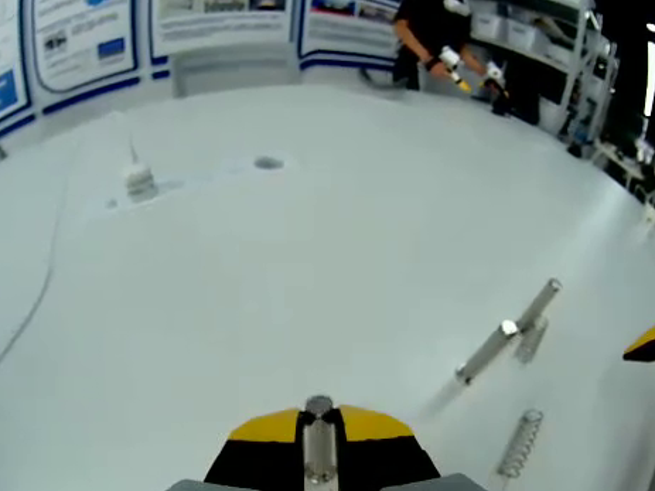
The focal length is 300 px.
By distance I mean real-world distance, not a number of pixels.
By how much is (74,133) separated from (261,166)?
2.001ft

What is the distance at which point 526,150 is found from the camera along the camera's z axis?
2.372 ft

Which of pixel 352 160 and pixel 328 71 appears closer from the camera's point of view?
pixel 352 160

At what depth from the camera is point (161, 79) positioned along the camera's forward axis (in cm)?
147.6

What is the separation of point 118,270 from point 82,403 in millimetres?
124

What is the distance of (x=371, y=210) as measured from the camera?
323 millimetres

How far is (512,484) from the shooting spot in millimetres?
115

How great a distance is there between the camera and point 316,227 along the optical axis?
0.948ft

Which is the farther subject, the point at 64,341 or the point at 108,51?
the point at 108,51

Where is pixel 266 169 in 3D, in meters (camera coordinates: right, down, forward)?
(-0.078, -0.100, 0.375)

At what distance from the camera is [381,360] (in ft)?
0.609

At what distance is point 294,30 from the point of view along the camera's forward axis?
1704 millimetres

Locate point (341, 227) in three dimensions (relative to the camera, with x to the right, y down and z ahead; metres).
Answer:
(0.014, -0.018, 0.293)

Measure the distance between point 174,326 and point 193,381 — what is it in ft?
0.152

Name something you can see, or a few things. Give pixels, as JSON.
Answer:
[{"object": "person", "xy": [446, 10]}, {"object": "upright metal pin", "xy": [319, 443]}]

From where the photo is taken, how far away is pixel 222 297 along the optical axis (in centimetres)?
21.1

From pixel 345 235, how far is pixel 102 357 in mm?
231

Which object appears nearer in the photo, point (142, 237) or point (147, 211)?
point (142, 237)
